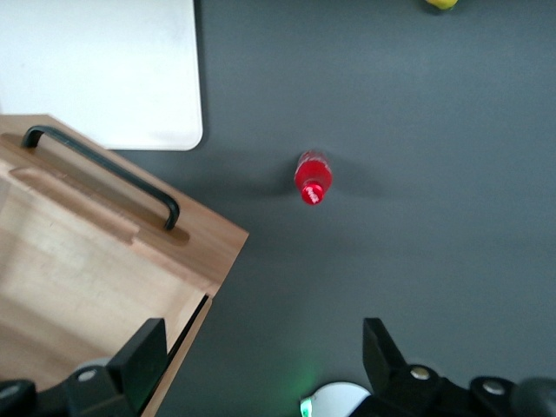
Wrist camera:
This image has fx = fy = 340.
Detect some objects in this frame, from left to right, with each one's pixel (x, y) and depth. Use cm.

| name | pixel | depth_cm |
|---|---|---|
| wooden box | [87, 256] | 40.5 |
| white tray | [122, 74] | 55.6 |
| red bottle | [313, 175] | 42.8 |
| white computer mouse | [332, 400] | 70.0 |

